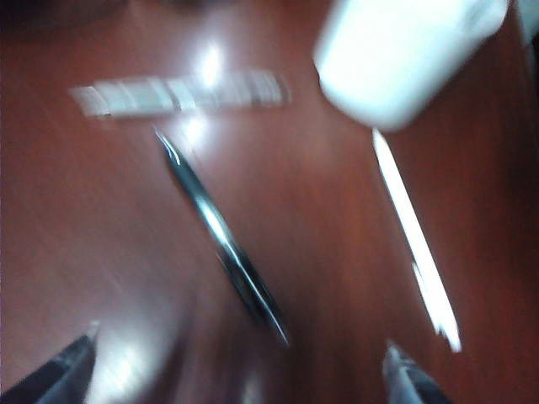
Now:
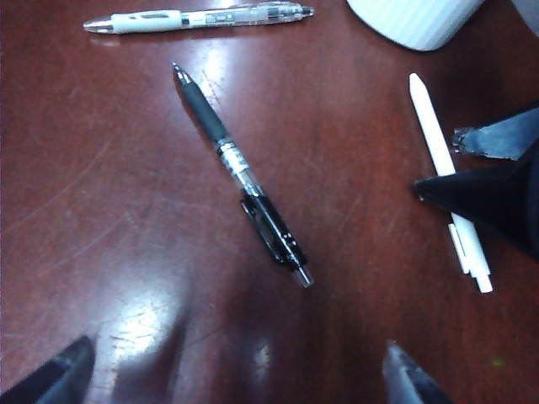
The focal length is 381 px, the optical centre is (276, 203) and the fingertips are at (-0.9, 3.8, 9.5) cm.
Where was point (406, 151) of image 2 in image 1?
[373, 203]
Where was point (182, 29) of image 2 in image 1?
[174, 114]
